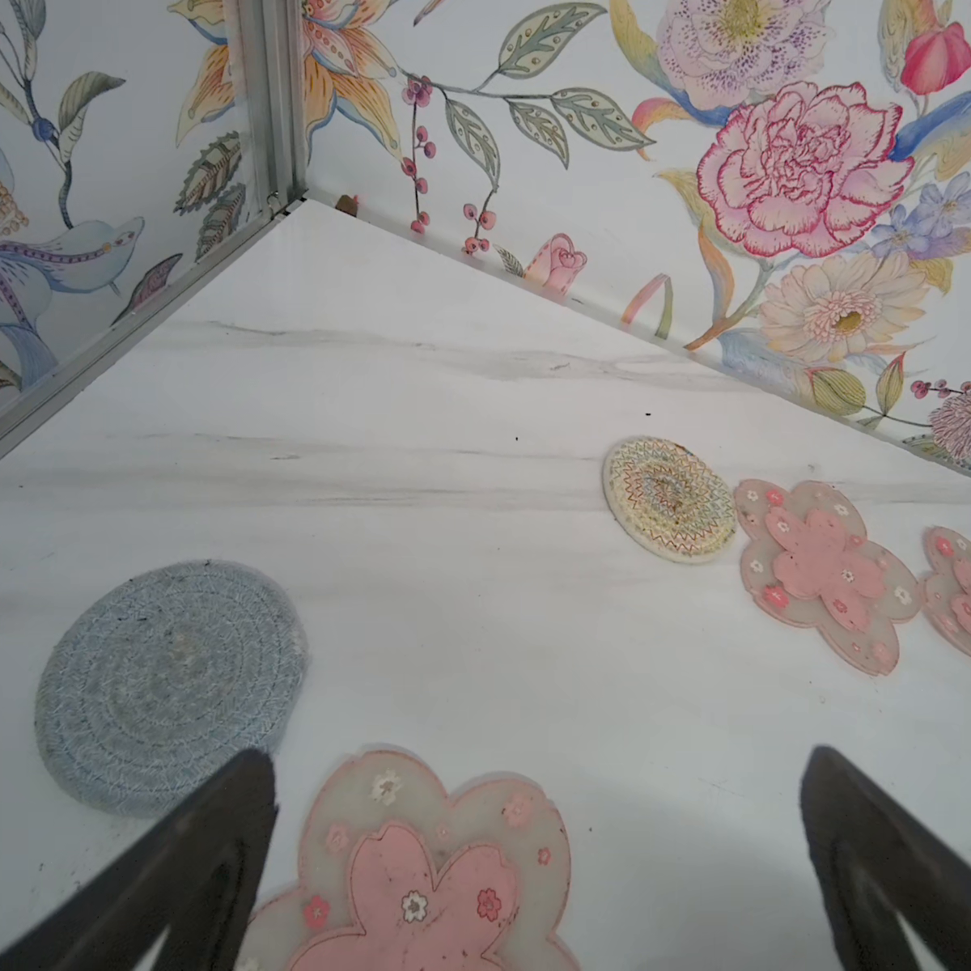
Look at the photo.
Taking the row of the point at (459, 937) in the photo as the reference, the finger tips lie above it.
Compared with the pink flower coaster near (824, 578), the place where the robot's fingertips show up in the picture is lower.
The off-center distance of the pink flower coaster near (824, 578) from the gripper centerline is 22 cm to the right.
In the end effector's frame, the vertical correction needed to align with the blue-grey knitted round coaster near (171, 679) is 11 cm down.
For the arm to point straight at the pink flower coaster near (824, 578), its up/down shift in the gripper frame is 16 cm down.
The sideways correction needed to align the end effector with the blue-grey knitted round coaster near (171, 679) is 17 cm to the left.
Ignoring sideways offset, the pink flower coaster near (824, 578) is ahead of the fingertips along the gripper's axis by 27 cm.
